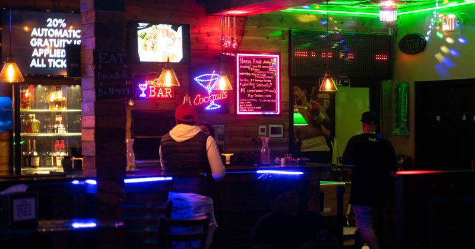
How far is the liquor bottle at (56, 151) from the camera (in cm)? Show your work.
Opposite edges: (57, 139), (55, 166)
Physical size ≈ 37.3 cm
Size in pixels = √((57 - 55)² + (166 - 139)²) = 27 px
Focal length ≈ 660 px
Distance from the camera = focal length · physical size / size in pixels = 660 · 37.3 / 27 = 911.8 cm
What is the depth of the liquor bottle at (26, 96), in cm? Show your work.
Opposite edges: (23, 86), (24, 109)
Physical size ≈ 30.2 cm
Size in pixels = √((24 - 23)² + (109 - 86)²) = 23 px
Distance from the camera = focal length · physical size / size in pixels = 660 · 30.2 / 23 = 866.6 cm
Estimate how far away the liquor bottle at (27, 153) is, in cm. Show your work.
Opposite edges: (27, 139), (25, 167)
Physical size ≈ 37.0 cm
Size in pixels = √((27 - 25)² + (167 - 139)²) = 28 px
Distance from the camera = focal length · physical size / size in pixels = 660 · 37.0 / 28 = 872.1 cm
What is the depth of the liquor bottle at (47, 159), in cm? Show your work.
Opposite edges: (47, 151), (47, 166)
Physical size ≈ 20.3 cm
Size in pixels = 166 - 151 = 15 px
Distance from the camera = focal length · physical size / size in pixels = 660 · 20.3 / 15 = 893.2 cm
